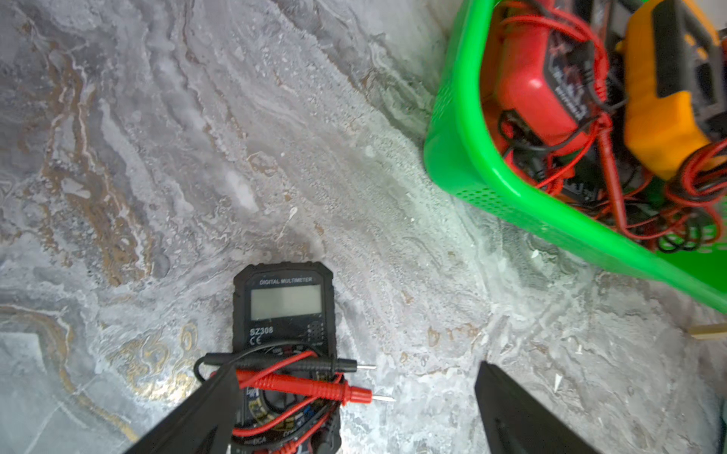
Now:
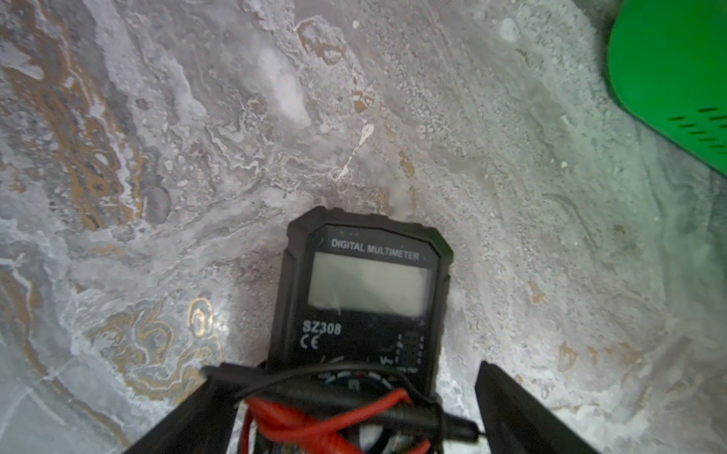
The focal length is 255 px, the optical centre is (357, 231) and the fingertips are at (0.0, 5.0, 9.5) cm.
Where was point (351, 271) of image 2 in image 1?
[274, 296]
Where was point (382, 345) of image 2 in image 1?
[298, 333]
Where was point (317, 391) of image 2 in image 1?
[260, 357]
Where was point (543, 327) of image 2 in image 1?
[415, 318]
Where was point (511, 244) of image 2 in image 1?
[388, 268]
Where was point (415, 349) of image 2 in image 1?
[319, 331]
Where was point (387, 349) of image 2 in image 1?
[302, 335]
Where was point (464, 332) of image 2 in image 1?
[365, 327]
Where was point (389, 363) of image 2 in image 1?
[305, 342]
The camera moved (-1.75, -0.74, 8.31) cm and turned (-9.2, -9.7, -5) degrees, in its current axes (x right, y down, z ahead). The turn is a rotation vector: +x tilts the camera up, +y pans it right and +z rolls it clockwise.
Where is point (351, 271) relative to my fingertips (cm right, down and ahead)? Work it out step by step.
In image 1: (274, 296)
Lens distortion: small, but non-square pixels can throw off triangulation
Depth ≈ 8.9 cm
Right of the camera = (x - centre x) · depth / focal length = (351 - 357) · 8.9 / 255 = -0.2 cm
Down from the camera = (y - centre y) · depth / focal length = (271 - 231) · 8.9 / 255 = 1.4 cm
From the fingertips = (right, down, depth) - fingertips = (-0.2, 1.4, 8.9) - (0.0, 5.0, 9.5) = (-0.2, -3.6, -0.6) cm
Between the fingers? no
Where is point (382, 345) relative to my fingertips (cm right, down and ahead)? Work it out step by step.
In image 1: (298, 333)
Lens distortion: small, but non-square pixels can throw off triangulation
Depth ≈ 9.0 cm
Right of the camera ≈ 0.9 cm
Down from the camera ≈ 3.8 cm
From the fingertips = (right, down, depth) - fingertips = (0.9, 3.8, 9.0) - (0.0, 5.0, 9.5) = (0.9, -1.2, -0.5) cm
Between the fingers? maybe
